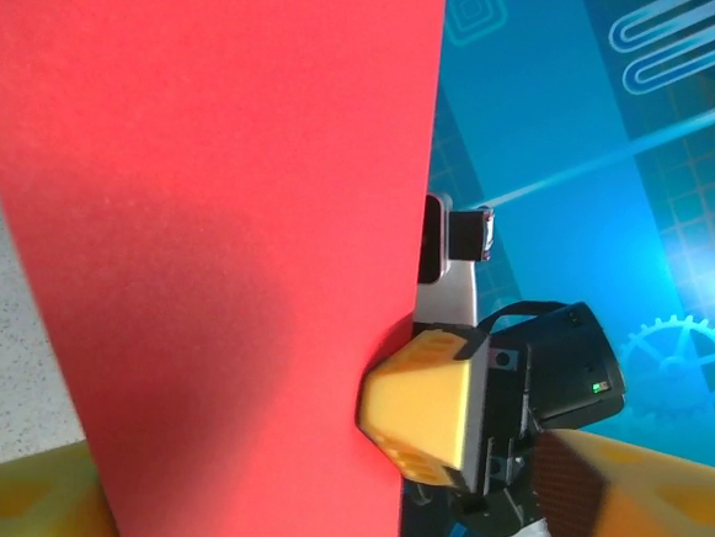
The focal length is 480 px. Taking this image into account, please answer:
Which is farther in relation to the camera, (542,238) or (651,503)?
(542,238)

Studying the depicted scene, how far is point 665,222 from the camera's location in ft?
1.970

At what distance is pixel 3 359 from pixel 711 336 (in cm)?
77.4

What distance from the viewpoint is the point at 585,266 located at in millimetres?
634

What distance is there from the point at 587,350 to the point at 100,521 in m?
0.251

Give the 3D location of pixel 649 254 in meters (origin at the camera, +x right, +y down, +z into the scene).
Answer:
(0.370, -0.018, 0.612)

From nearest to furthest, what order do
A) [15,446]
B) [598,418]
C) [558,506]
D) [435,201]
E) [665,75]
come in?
[558,506], [435,201], [598,418], [15,446], [665,75]

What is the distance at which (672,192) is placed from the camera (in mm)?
592

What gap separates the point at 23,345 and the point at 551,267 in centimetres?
59.9

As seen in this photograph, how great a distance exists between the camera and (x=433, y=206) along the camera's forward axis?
0.217 m

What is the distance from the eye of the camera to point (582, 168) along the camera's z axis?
612 millimetres

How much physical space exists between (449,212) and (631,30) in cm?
51.9

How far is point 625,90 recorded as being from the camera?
584mm

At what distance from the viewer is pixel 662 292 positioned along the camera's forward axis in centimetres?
61.8

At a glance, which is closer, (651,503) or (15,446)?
(651,503)

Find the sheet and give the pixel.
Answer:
(223, 251)

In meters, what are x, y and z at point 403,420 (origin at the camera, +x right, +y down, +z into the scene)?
(0.013, 0.044, 0.138)

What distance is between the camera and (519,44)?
23.73 inches
